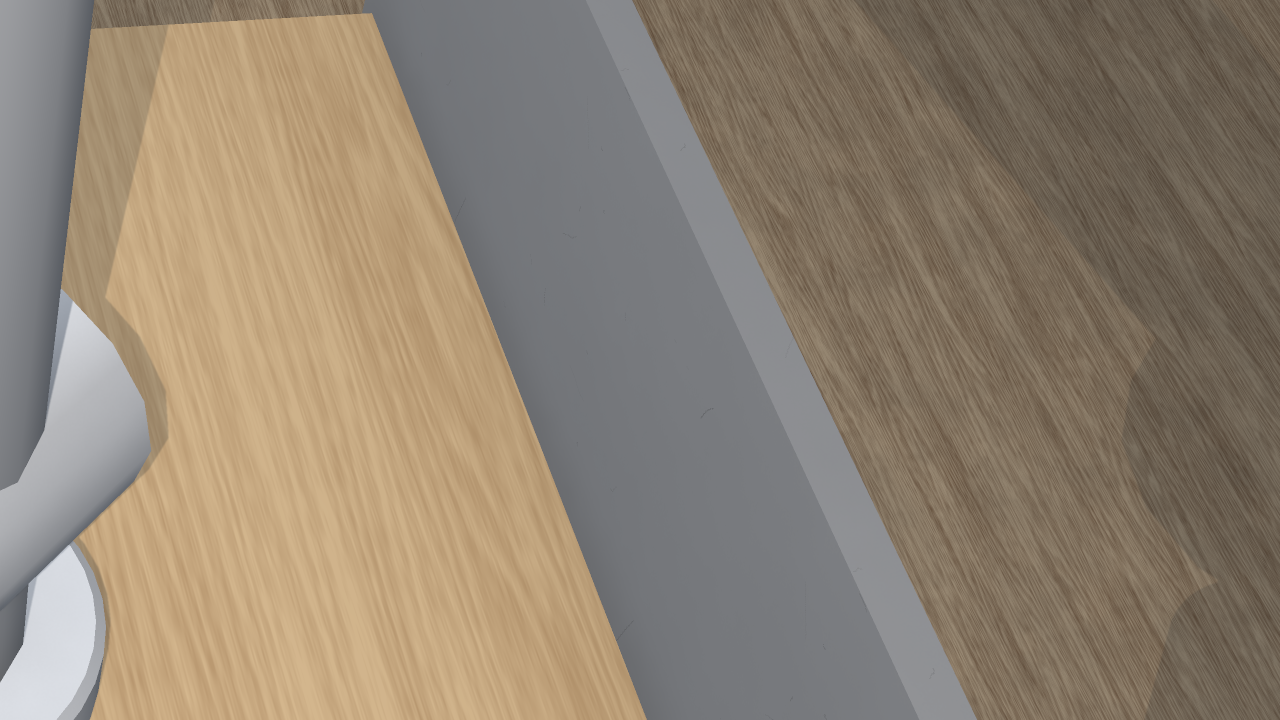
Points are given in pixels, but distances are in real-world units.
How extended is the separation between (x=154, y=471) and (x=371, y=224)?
7.07 inches

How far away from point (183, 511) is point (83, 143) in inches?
8.30

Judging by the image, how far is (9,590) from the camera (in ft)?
2.424

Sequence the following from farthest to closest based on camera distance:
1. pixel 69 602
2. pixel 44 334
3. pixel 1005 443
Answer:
1. pixel 1005 443
2. pixel 69 602
3. pixel 44 334

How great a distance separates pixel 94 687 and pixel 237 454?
147 millimetres

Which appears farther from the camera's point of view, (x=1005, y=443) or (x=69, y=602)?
(x=1005, y=443)

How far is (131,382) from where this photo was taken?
2.494ft

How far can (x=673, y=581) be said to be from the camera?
0.882 m

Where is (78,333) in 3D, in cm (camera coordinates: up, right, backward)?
(0.9, -18.9, -74.7)

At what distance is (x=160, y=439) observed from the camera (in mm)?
947

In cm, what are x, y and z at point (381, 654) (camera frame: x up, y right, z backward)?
(-12.1, -10.6, -91.0)

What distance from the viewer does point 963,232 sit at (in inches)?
82.70

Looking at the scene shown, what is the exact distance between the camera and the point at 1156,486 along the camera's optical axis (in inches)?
77.21

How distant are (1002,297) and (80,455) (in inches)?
55.89

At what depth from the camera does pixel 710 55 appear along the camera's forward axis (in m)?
2.164

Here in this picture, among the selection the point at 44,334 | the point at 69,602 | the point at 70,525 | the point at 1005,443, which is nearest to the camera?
the point at 44,334

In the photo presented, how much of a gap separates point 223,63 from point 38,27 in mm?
543

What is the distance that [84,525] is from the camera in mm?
776

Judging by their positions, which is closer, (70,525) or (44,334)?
(44,334)

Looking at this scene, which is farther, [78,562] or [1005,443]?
[1005,443]

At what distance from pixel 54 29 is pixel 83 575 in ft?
1.126

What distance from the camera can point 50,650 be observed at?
2.734 feet

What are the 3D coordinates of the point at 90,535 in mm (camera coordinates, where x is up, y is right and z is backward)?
(-72, -225, -909)
